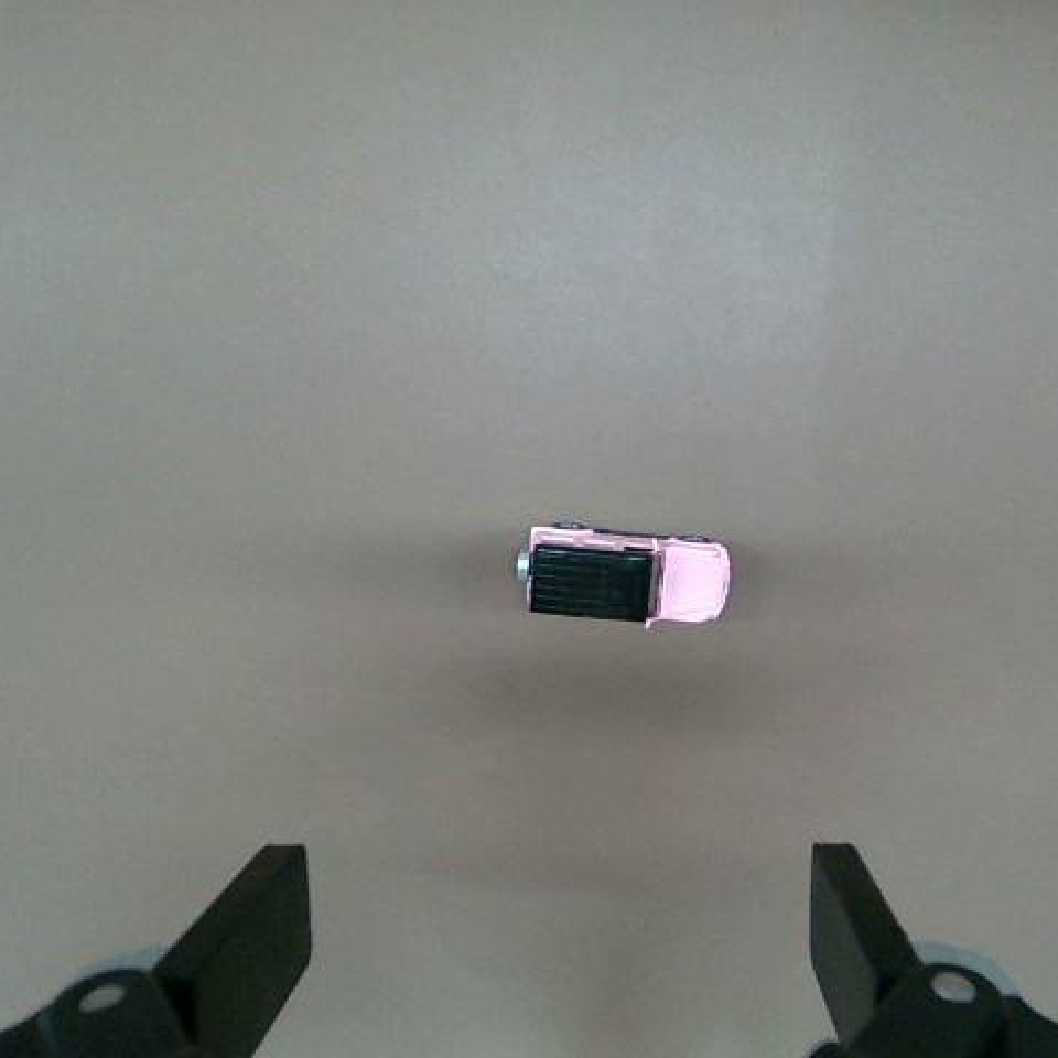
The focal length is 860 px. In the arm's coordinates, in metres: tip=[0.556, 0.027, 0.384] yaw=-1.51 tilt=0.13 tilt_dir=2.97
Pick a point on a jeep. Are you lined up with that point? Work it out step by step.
Jeep: pixel (624, 583)
Going straight down, the gripper lands at: (617, 505)
Error right in the picture: about 0.006 m
Error up in the picture: about -0.025 m
Picture right, in the arm's axes = (cos(yaw), sin(yaw)) = (cos(-1.51), sin(-1.51)) = (0.061, -0.998)
Picture up, in the arm's axes = (-sin(yaw), cos(yaw)) = (0.998, 0.061)
Move = error right * picture right + error up * picture up = 0.006 * (0.061, -0.998) + (-0.025) * (0.998, 0.061) = (-0.025, -0.008) m
Goal = tip + move = (0.556, 0.027) + (-0.025, -0.008) = (0.531, 0.019) m
Distance to move = sqrt((-0.025)^2 + (-0.008)^2) = 0.026 m
Lined up (within 0.02 m)? 0.026 >= 0.02, so no
